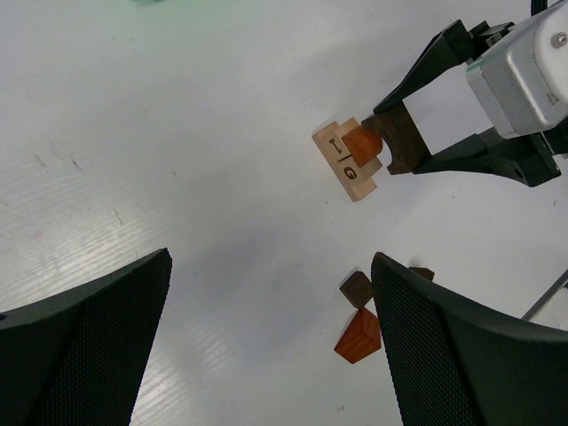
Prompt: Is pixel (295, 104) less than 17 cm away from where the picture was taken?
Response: Nope.

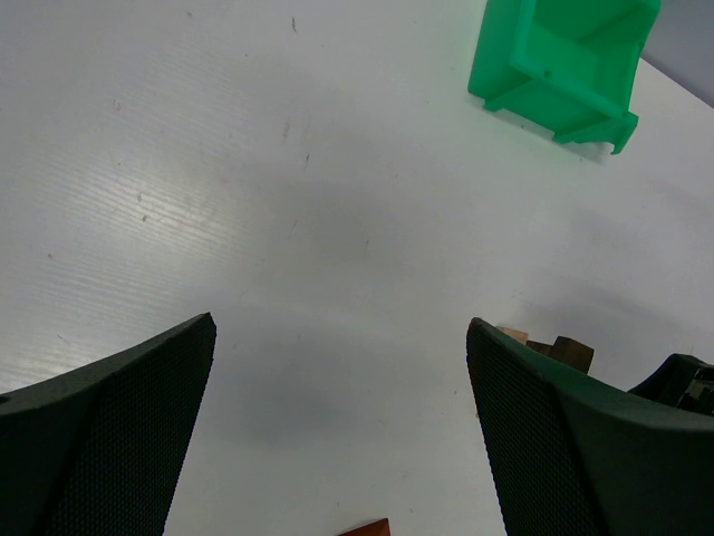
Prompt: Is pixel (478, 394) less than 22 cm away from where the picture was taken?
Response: Yep.

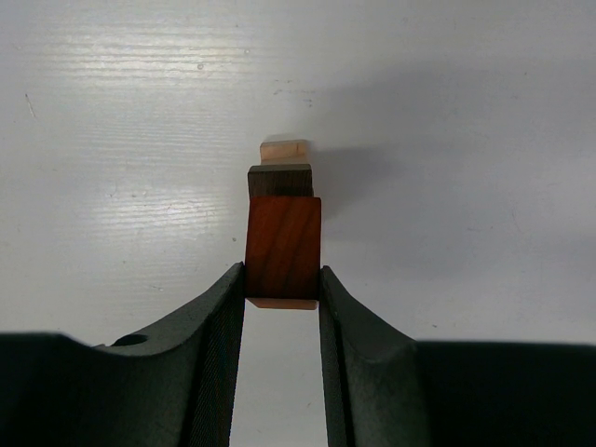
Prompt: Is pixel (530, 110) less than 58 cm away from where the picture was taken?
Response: Yep.

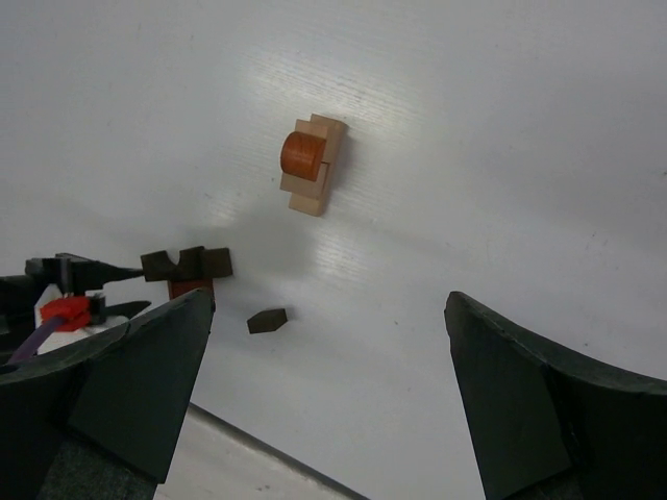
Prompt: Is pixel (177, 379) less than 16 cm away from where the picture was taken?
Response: Yep.

